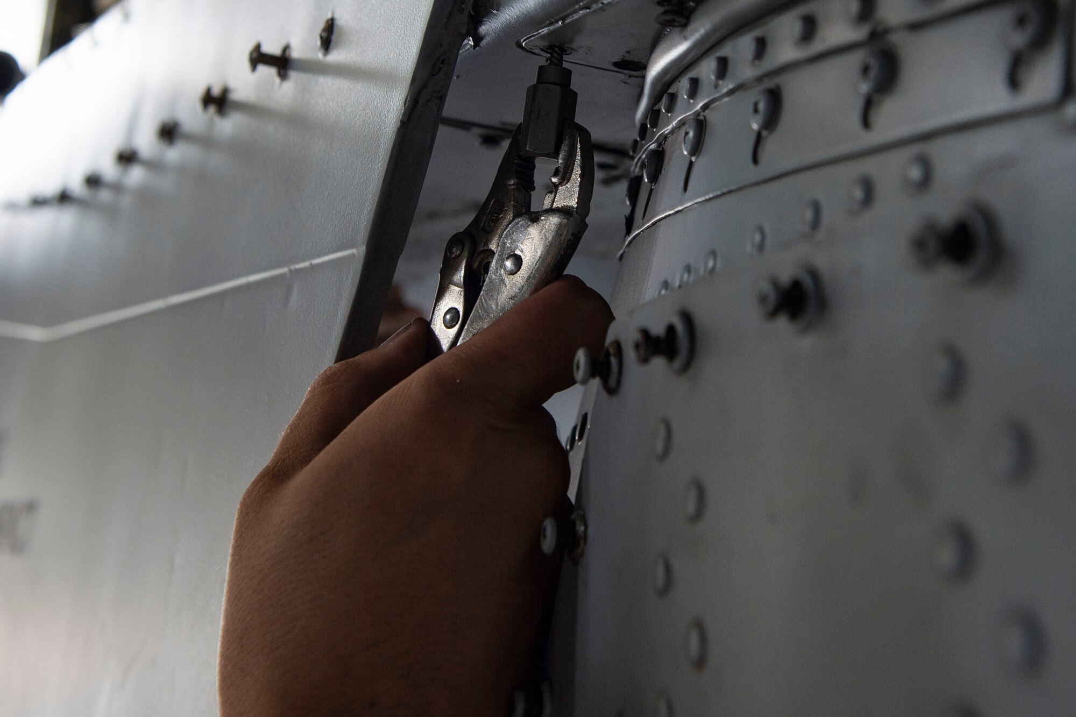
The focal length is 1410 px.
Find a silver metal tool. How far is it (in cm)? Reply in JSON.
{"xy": [509, 219], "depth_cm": 45.5}
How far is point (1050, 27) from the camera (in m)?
0.292
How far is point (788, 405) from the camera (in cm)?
31.5
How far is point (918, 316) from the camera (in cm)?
29.6
